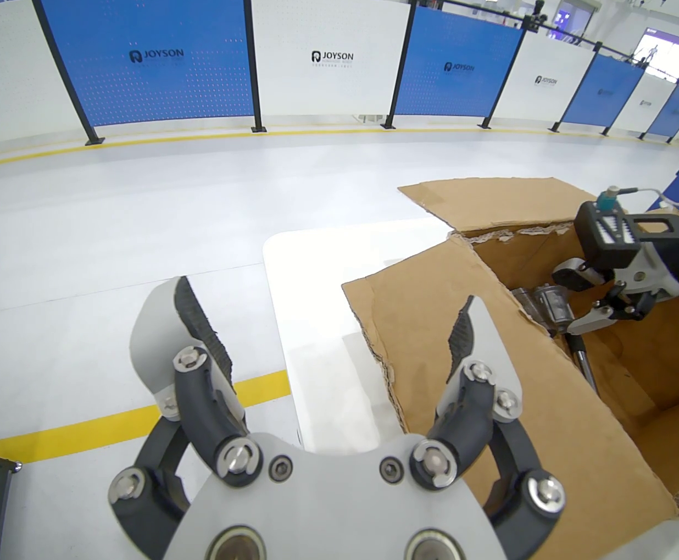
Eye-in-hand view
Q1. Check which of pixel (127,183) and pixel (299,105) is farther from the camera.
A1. Pixel (299,105)

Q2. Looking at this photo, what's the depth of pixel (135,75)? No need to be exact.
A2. ~1.9m

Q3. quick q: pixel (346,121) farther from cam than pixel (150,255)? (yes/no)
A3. Yes

